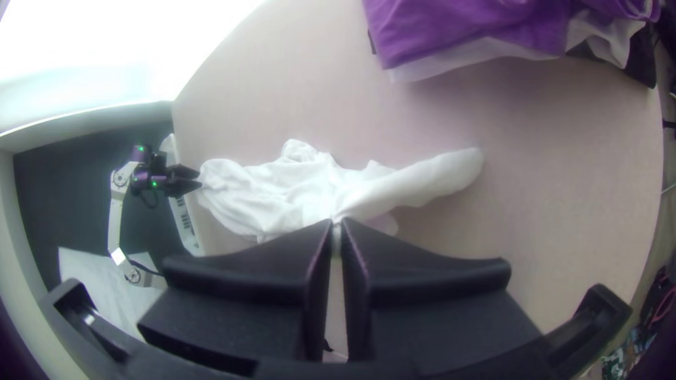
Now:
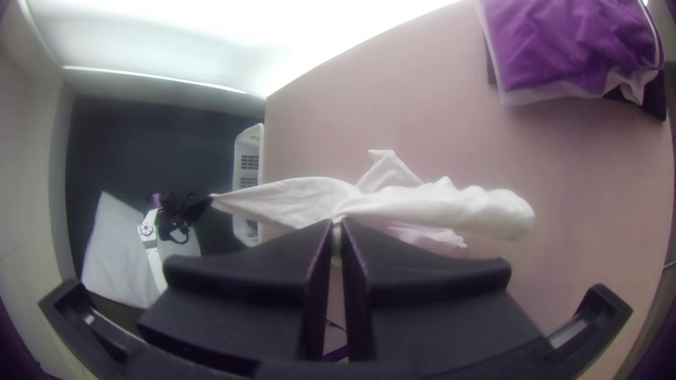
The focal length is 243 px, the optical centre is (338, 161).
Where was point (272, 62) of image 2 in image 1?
[168, 66]
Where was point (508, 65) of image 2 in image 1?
[383, 28]
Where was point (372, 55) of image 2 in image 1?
[245, 42]
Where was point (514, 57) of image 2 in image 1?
[391, 15]
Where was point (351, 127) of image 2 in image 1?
[239, 129]
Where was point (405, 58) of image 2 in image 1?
[275, 38]
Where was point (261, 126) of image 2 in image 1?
[172, 136]
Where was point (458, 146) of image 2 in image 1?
[346, 142]
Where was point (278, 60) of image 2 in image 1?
[173, 62]
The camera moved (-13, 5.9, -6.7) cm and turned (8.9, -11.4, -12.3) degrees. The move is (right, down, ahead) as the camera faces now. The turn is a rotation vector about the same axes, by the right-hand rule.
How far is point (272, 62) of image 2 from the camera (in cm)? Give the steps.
Same point in image 1: (168, 66)
Lens distortion: too large to triangulate
Depth by eye ≈ 92.0 cm
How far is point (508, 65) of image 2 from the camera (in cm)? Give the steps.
Same point in image 1: (383, 28)
Lens distortion: too large to triangulate
Depth by eye ≈ 23.5 cm
